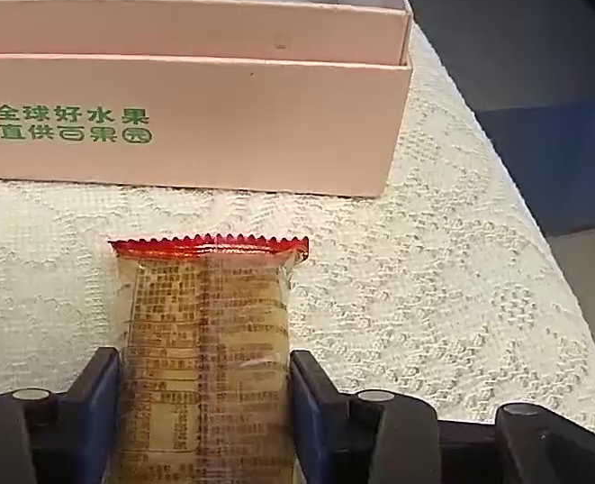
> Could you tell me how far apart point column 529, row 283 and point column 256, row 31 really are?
4.4 in
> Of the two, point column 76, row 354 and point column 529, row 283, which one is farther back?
point column 529, row 283
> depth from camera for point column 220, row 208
8.1 in
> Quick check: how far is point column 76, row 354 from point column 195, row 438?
2.4 in
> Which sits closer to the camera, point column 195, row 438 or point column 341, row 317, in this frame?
point column 195, row 438
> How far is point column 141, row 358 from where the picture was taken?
5.3 in
